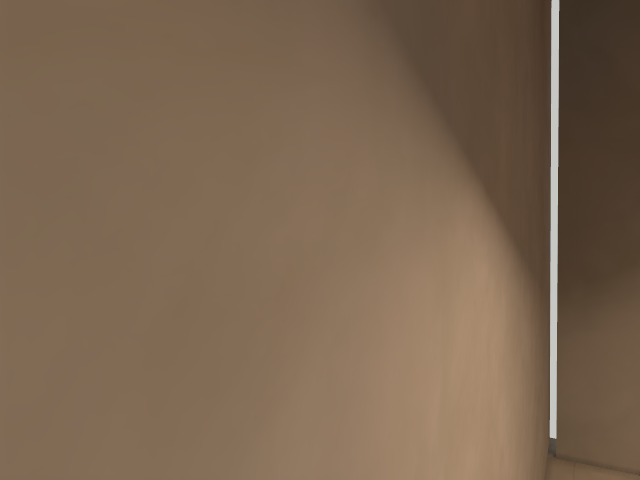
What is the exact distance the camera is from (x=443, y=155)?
0.780 m

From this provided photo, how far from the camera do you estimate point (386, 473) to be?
0.578 meters

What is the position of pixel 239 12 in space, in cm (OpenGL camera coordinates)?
(-5.3, 15.0, -32.4)

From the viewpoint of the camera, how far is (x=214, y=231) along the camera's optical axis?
30.6cm

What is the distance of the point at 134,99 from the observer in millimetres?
251

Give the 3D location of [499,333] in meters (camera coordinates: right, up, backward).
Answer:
(0.477, -0.248, -1.305)

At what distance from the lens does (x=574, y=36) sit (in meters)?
2.550

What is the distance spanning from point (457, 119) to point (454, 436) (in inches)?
22.06

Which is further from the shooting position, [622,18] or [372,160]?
[622,18]

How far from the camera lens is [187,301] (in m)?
0.286

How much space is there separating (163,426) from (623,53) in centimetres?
291.1

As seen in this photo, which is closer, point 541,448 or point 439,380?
point 439,380

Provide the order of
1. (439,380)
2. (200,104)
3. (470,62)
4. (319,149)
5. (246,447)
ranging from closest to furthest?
1. (200,104)
2. (246,447)
3. (319,149)
4. (439,380)
5. (470,62)

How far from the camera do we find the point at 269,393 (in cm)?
36.2

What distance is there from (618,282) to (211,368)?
9.516ft

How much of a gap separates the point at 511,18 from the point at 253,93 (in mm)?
1336

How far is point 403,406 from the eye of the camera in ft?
2.060

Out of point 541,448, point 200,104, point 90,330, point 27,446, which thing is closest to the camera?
point 27,446

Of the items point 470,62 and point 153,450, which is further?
point 470,62

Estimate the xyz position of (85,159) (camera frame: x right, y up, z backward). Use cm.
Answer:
(-10.8, 3.7, -22.7)

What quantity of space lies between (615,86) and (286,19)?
2.696 m

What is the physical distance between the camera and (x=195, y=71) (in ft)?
0.949

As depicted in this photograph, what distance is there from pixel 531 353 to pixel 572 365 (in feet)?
3.304
